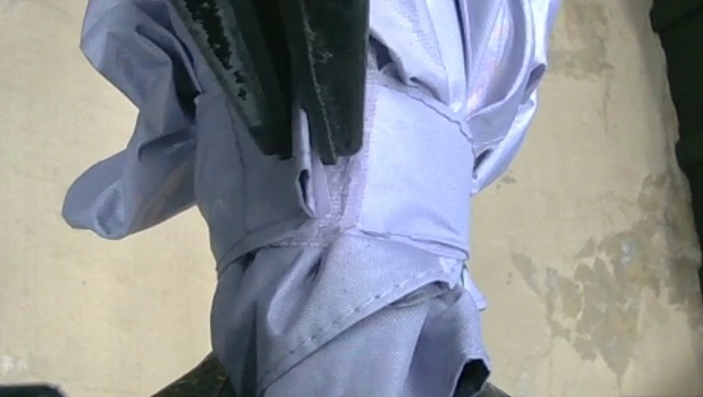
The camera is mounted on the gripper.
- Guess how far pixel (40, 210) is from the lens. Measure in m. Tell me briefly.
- The camera sees pixel (40, 210) at a depth of 0.385 m.
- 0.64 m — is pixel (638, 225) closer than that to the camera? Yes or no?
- Yes
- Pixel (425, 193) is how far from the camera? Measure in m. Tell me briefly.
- Measured from the camera, pixel (425, 193) is 0.096 m away.
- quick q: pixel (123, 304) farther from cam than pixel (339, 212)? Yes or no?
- Yes
